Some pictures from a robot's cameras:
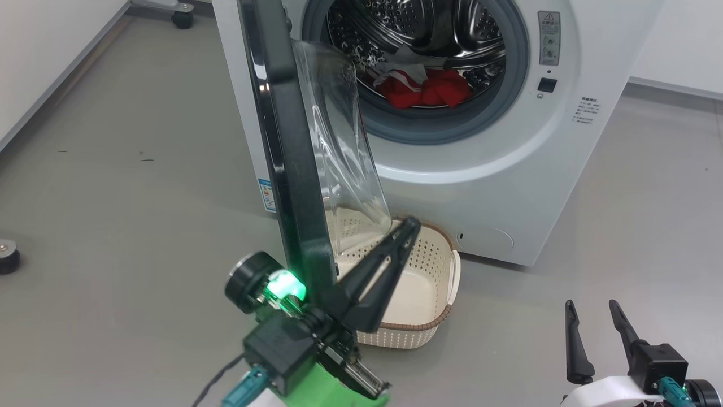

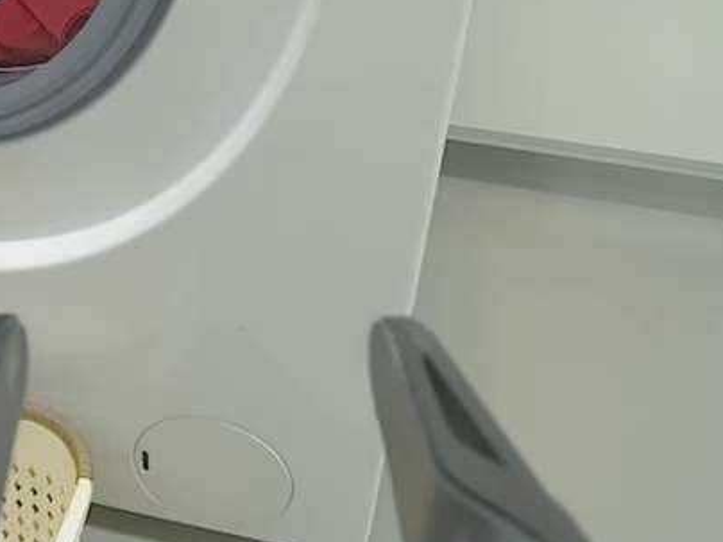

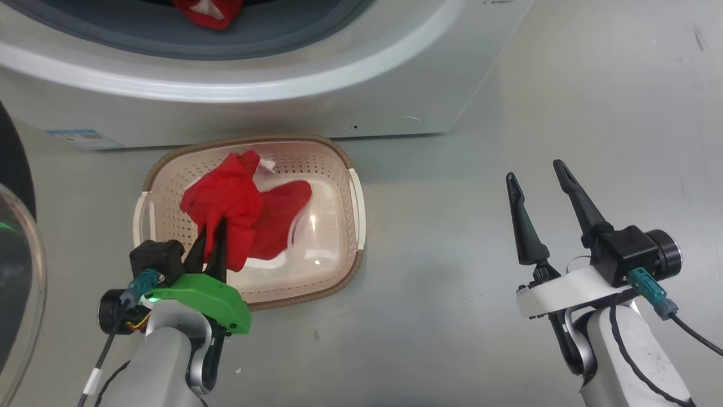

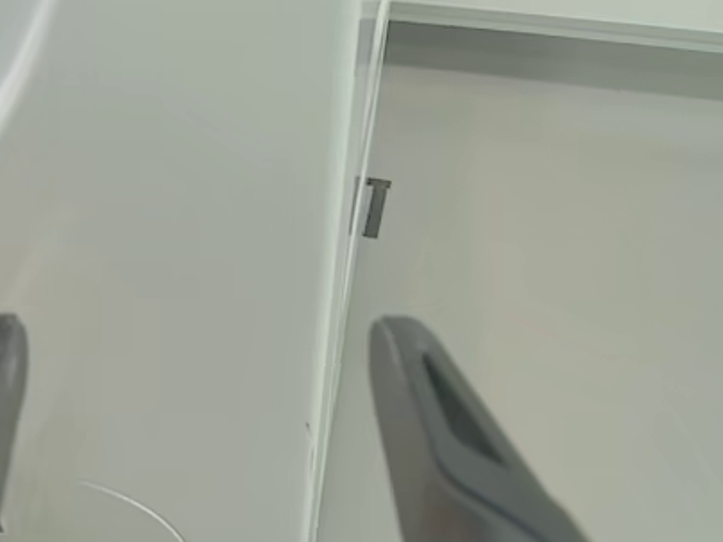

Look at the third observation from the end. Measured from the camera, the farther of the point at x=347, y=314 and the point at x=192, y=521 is the point at x=192, y=521.
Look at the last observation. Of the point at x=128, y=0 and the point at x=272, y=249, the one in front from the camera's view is the point at x=128, y=0.
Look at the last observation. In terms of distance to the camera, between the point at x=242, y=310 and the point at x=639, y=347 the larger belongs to the point at x=639, y=347.
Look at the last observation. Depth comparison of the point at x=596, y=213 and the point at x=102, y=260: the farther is the point at x=596, y=213.
